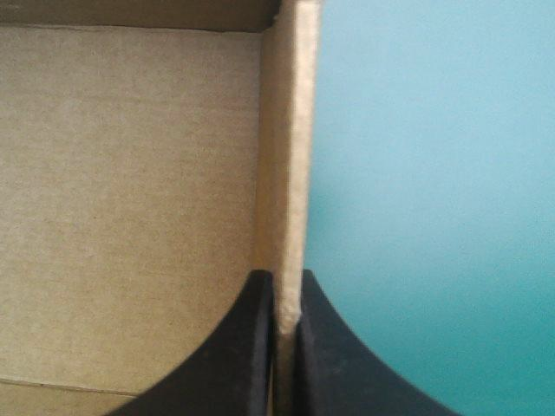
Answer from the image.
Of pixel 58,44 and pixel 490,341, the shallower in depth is pixel 58,44.
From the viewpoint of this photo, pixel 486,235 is 242 mm away.
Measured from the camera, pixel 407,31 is 229 mm away.
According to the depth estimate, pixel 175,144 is 177 mm from the camera.
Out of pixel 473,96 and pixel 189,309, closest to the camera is pixel 189,309.
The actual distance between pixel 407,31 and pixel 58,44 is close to 168 mm.
